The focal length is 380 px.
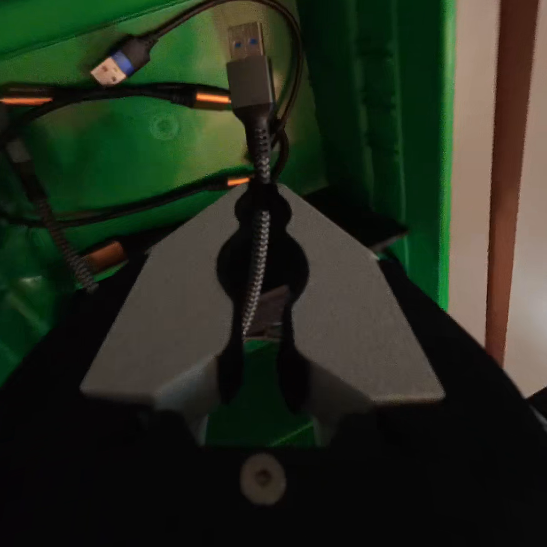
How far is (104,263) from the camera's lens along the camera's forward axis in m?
0.232

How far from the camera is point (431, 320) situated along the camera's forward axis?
3.19 inches

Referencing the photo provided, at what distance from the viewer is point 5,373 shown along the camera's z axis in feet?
0.545

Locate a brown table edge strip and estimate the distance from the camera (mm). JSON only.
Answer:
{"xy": [522, 59], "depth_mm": 259}

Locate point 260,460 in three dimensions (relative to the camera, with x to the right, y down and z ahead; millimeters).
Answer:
(-2, 25, 57)

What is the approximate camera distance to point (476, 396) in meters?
0.069

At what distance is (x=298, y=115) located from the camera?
0.223 m

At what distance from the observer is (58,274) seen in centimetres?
22.9

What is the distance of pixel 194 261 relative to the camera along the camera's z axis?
0.093 meters

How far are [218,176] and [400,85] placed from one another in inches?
4.72

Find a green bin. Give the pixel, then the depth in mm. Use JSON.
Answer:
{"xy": [390, 69], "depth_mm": 152}

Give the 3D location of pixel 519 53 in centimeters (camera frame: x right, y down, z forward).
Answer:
(17.9, -16.2, 25.7)

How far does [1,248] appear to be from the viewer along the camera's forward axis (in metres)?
0.182

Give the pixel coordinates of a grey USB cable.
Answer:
(257, 235)
